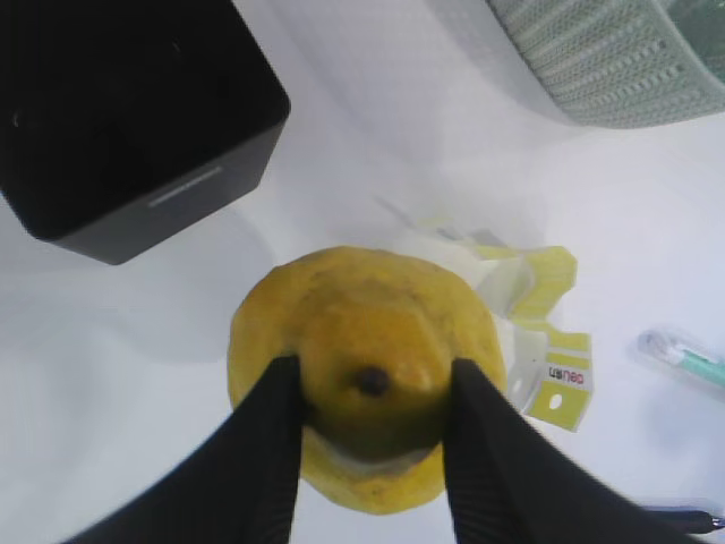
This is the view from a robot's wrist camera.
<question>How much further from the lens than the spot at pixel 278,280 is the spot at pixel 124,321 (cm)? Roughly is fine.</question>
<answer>9</answer>
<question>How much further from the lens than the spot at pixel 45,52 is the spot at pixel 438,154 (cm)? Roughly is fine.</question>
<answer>14</answer>
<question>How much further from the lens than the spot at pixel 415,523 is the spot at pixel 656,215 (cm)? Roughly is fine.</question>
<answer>5</answer>
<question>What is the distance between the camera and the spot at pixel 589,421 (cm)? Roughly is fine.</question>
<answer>29</answer>
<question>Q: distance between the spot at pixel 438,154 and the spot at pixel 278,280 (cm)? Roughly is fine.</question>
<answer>16</answer>
